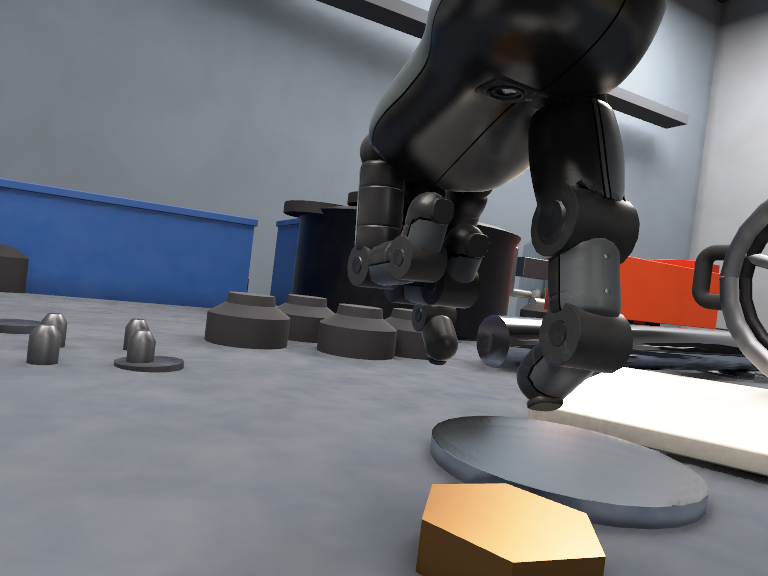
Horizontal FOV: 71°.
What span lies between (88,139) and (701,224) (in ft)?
10.125

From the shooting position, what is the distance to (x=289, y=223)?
4.402ft

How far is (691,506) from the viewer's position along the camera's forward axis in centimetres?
25.4

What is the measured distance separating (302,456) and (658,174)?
3188mm

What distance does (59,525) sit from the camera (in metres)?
0.185

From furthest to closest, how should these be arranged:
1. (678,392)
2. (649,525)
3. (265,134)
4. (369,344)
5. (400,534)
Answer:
(265,134), (369,344), (678,392), (649,525), (400,534)

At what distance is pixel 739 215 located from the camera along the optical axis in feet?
9.580

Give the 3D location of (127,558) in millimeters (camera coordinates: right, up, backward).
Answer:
(-81, -85, -170)

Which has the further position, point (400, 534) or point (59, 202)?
point (59, 202)

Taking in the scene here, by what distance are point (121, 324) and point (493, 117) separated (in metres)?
0.641

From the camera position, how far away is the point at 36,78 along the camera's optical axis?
1656 mm

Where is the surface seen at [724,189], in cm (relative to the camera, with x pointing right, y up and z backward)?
(188.9, 54.7, -300.6)

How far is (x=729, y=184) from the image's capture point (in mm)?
2984

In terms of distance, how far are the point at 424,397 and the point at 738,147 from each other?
3.252m

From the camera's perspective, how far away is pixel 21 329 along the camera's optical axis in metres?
0.540

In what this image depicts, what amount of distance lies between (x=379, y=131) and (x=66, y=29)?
1935 mm

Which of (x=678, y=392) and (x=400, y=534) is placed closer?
(x=400, y=534)

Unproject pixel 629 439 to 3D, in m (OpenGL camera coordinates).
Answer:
(0.173, -0.107, -0.382)

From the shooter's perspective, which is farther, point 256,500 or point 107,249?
point 107,249

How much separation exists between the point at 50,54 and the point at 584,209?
198.8cm

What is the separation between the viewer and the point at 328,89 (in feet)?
6.831

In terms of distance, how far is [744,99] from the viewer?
2958mm

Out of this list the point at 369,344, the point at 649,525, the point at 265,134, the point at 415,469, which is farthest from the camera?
the point at 265,134
